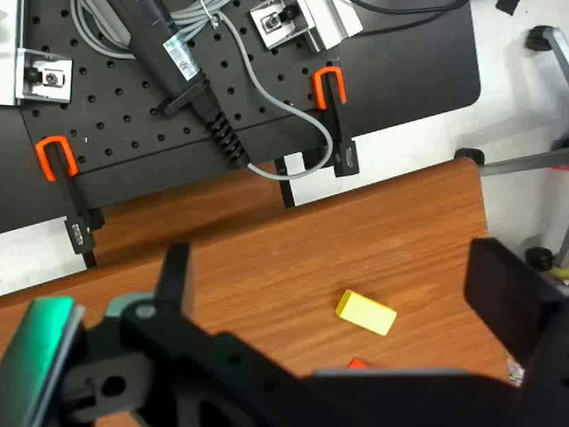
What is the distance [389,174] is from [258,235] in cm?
95.4

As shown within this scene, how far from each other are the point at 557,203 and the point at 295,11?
1.34 meters

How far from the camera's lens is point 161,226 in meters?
1.04

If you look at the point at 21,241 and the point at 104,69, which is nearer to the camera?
the point at 104,69

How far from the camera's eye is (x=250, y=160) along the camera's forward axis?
0.51 metres

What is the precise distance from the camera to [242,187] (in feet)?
3.48

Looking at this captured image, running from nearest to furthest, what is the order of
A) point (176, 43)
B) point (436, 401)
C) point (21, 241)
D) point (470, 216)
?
1. point (436, 401)
2. point (176, 43)
3. point (470, 216)
4. point (21, 241)

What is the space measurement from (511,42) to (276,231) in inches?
46.83

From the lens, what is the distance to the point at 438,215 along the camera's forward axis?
57.9 cm

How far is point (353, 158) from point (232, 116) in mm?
131

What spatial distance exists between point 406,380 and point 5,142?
0.48 m

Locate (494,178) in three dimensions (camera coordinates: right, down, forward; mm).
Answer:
(600, -102, 1495)

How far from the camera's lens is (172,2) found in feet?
1.54

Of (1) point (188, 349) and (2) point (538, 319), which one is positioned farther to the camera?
(2) point (538, 319)

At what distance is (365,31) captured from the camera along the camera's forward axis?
520 mm

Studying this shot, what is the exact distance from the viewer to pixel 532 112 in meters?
1.48

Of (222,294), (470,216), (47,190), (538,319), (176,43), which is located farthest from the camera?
(470,216)

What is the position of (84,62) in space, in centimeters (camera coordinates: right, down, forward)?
(-18.9, -14.3, 46.4)

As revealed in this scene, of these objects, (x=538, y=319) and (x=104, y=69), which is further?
(x=104, y=69)

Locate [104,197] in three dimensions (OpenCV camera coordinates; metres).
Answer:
(-0.181, -0.016, 0.496)

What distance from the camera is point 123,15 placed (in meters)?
0.43

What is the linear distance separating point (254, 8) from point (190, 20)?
0.206ft

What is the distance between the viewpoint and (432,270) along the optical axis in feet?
1.94
